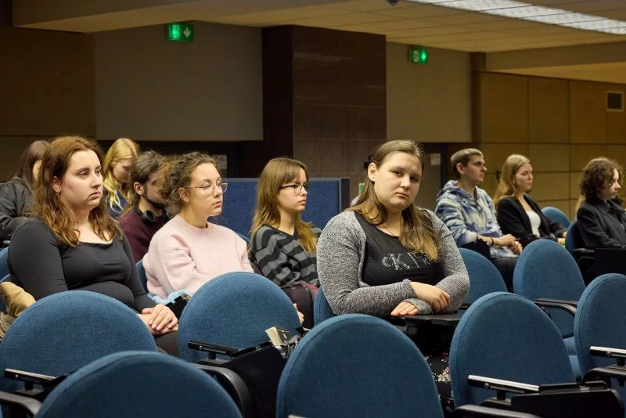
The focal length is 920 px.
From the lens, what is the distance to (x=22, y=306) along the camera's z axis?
288cm

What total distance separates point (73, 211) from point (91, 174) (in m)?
0.15

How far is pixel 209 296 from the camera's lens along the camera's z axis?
2941 mm

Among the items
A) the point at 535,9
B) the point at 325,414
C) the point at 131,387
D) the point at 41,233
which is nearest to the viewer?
the point at 131,387

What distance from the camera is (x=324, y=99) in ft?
31.6

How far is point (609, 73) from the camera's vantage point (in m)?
12.6

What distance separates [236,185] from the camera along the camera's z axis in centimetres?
615

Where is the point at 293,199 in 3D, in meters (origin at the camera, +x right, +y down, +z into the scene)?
(-0.09, -0.04, 4.51)

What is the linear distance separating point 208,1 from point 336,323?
5.34 metres

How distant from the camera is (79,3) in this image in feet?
23.8

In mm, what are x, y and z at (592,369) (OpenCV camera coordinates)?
(850, 486, 2805)

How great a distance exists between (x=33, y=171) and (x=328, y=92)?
16.9 ft

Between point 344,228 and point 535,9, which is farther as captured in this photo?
point 535,9

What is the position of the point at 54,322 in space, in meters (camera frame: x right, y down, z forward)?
(-0.69, 0.30, 2.46)

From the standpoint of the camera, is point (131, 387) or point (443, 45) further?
point (443, 45)

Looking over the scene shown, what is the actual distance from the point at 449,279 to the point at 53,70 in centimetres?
541

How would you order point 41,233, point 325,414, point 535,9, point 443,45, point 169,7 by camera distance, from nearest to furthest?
point 325,414
point 41,233
point 169,7
point 535,9
point 443,45

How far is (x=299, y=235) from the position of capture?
4.56m

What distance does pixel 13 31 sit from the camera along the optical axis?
755 cm

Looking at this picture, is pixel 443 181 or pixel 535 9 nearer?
pixel 535 9

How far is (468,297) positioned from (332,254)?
3.86ft

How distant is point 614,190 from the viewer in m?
6.53

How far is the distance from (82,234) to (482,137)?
936 centimetres
